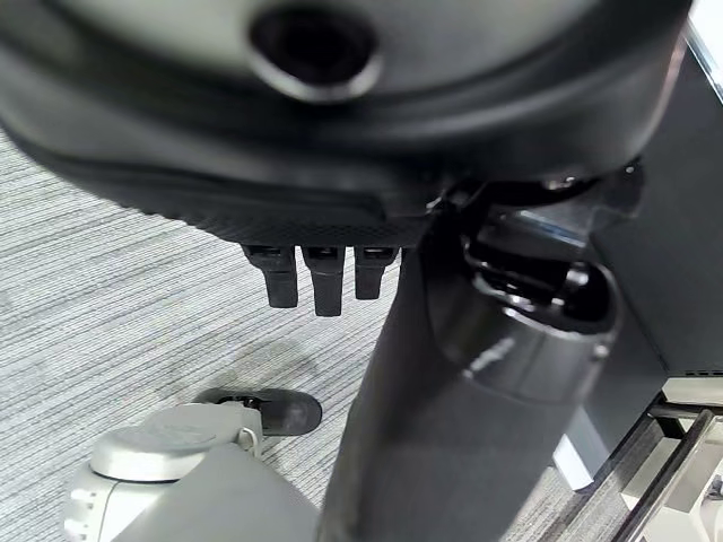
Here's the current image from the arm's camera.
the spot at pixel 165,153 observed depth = 53 millimetres
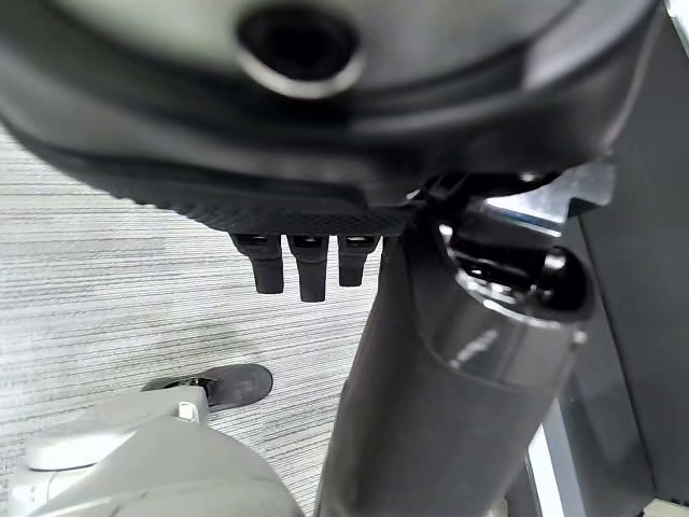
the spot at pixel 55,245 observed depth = 527 millimetres
